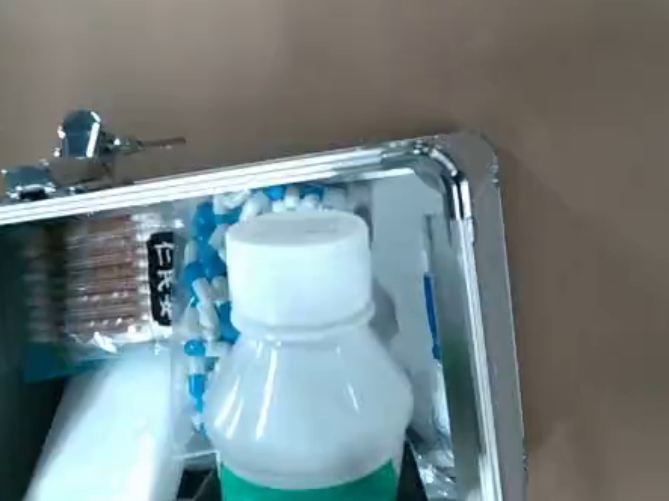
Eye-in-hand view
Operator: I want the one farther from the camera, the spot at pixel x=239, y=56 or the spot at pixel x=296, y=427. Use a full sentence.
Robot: Between the spot at pixel x=239, y=56 and the spot at pixel x=296, y=427, the one lying at greater depth is the spot at pixel x=239, y=56.
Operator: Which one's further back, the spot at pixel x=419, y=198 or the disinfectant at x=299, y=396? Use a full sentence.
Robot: Of the spot at pixel x=419, y=198 and the disinfectant at x=299, y=396, the one sitting further away is the spot at pixel x=419, y=198.
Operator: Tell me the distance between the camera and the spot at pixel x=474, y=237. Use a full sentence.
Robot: The camera is separated from the spot at pixel x=474, y=237 by 13.3 centimeters.
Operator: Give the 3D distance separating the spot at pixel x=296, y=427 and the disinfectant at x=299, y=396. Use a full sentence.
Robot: The spot at pixel x=296, y=427 and the disinfectant at x=299, y=396 are 0.6 centimeters apart.
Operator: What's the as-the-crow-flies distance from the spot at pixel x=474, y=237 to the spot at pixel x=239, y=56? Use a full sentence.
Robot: Measured in 3D, the distance from the spot at pixel x=474, y=237 to the spot at pixel x=239, y=56 is 17.9 centimeters.
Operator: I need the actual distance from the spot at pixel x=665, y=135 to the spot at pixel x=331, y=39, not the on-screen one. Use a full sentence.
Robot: The distance from the spot at pixel x=665, y=135 to the spot at pixel x=331, y=39 is 14.1 centimeters.
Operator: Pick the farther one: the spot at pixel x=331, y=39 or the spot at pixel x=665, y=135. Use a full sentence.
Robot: Of the spot at pixel x=331, y=39 and the spot at pixel x=665, y=135, the one sitting further away is the spot at pixel x=331, y=39.
